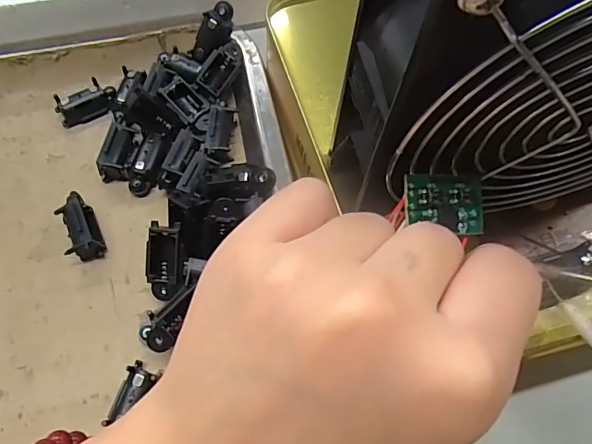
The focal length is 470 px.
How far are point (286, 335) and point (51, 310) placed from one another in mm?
171

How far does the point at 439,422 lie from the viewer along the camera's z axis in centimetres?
9.2

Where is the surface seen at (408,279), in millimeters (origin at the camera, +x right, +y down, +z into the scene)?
(24, 13, 105)

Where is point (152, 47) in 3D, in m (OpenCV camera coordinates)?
(-0.086, -0.105, 0.275)

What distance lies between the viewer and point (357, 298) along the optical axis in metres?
0.095

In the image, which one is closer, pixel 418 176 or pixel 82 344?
pixel 418 176

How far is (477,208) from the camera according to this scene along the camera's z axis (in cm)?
15.7

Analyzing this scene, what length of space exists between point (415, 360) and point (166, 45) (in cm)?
24.9

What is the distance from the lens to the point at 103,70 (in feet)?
0.903

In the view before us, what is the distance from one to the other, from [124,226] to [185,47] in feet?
0.374

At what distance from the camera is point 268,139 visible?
247 mm

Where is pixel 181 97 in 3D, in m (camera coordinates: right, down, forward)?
(-0.065, -0.070, 0.260)

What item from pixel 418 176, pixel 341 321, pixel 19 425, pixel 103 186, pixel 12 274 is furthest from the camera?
pixel 103 186

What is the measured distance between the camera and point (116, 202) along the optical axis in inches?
9.69

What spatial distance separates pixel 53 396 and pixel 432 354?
0.614ft

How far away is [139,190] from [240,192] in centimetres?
5.9

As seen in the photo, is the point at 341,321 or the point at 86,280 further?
the point at 86,280

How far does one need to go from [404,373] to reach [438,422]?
0.037 ft

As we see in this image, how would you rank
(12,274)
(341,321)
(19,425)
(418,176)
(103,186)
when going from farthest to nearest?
(103,186) > (12,274) > (19,425) > (418,176) > (341,321)

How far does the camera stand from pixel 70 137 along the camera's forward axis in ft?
0.857

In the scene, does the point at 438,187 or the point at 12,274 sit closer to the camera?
the point at 438,187

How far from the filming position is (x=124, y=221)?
24.2 centimetres

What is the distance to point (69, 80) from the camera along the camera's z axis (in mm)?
274
